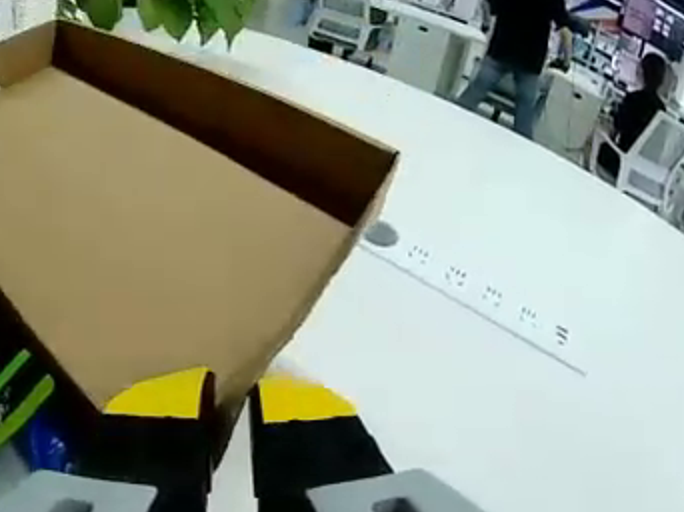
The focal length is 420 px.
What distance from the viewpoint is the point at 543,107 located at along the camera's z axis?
2465 millimetres

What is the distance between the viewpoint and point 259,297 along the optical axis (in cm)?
17.6

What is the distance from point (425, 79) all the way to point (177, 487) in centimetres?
311.7

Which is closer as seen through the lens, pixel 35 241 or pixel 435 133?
pixel 35 241

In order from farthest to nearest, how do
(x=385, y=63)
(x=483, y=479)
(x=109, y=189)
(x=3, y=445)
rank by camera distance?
(x=385, y=63)
(x=483, y=479)
(x=109, y=189)
(x=3, y=445)

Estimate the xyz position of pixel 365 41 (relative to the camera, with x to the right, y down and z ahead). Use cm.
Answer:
(23.9, -157.2, 286.4)

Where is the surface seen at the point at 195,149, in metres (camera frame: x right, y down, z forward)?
(-0.084, -0.061, 0.225)

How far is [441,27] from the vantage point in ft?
8.500

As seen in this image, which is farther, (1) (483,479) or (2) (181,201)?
(1) (483,479)

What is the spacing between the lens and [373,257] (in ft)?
1.249

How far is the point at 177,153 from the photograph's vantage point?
8.63 inches

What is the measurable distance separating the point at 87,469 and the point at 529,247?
19.50 inches

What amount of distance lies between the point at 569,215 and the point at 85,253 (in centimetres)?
63.1

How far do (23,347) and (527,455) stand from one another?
313 mm

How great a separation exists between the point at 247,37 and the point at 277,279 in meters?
0.931

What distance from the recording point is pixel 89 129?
0.217m

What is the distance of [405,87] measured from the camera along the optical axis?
2.836 ft

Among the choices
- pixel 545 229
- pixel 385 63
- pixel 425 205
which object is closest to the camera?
pixel 425 205

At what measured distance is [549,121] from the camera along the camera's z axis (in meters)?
2.506

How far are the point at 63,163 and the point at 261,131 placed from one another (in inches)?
4.59

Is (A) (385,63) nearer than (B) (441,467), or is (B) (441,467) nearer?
(B) (441,467)

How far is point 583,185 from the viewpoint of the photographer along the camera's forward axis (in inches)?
28.03

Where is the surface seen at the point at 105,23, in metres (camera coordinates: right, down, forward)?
(-0.266, -0.271, 0.377)
